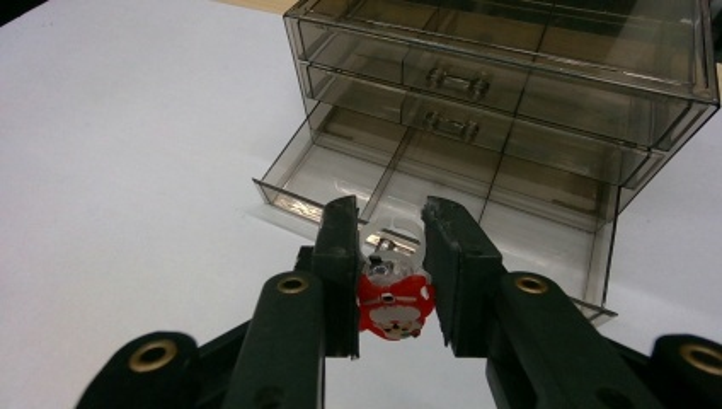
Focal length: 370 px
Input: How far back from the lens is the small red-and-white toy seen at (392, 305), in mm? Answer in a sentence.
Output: The small red-and-white toy seen at (392, 305) sits 82 millimetres from the camera.
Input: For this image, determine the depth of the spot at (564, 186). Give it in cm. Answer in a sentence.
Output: The range from the camera to the spot at (564, 186) is 26.4 centimetres.
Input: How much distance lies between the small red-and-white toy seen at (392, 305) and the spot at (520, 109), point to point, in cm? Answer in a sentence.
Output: The 3D distance between the small red-and-white toy seen at (392, 305) and the spot at (520, 109) comes to 17.2 centimetres.
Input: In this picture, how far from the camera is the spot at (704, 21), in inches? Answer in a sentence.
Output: From the viewpoint of this photo, the spot at (704, 21) is 8.0 inches away.
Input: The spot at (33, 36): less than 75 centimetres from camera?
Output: Yes.
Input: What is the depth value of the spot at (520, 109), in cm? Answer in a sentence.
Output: The spot at (520, 109) lies at roughly 21.2 centimetres from the camera.
